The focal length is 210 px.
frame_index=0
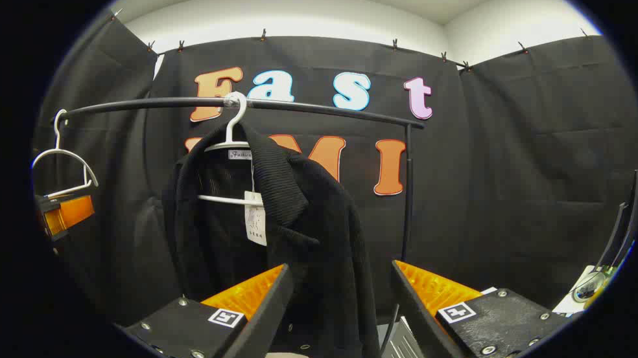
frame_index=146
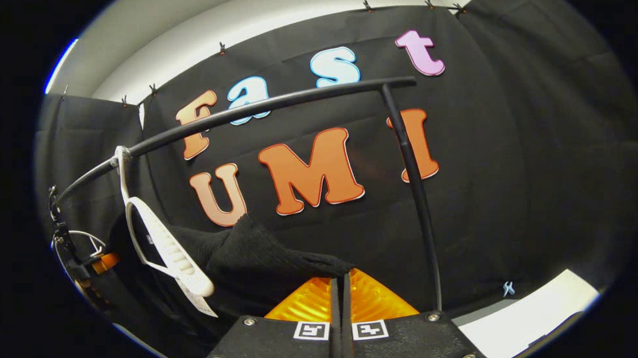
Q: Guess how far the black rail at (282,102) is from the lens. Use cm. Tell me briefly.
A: About 25.8 cm.
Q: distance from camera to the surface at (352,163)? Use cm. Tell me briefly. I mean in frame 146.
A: Roughly 82.1 cm.
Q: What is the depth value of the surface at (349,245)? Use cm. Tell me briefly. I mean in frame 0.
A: 25.7 cm.
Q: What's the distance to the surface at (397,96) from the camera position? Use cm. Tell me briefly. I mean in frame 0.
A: Approximately 108.2 cm.
